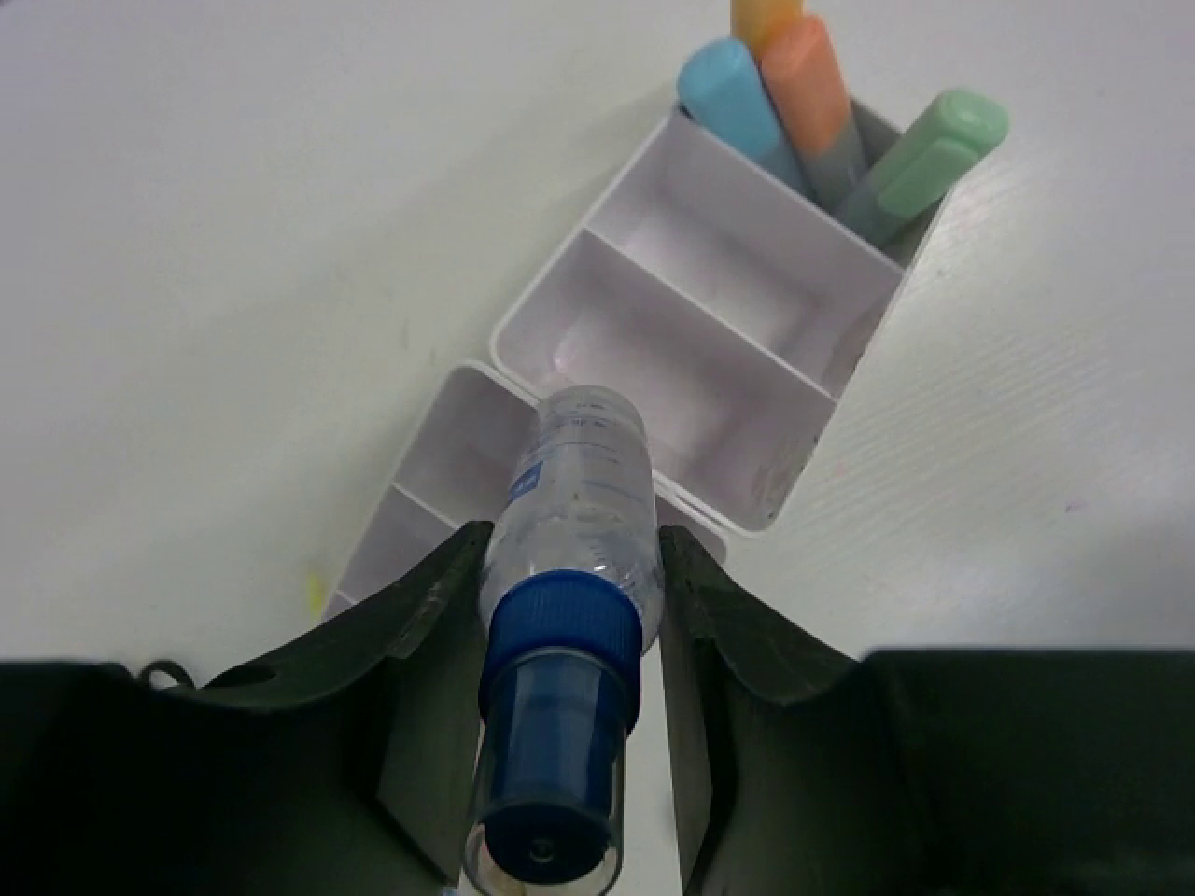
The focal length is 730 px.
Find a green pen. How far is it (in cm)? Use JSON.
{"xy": [960, 129], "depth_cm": 20.7}
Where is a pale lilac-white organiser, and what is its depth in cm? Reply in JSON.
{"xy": [691, 327], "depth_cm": 23.8}
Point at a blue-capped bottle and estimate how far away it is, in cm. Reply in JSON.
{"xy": [570, 605], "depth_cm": 10.4}
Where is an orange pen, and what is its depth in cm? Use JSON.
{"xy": [803, 75], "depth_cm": 22.2}
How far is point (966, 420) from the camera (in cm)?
33.0
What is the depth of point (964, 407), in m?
0.330
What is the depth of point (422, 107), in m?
0.323
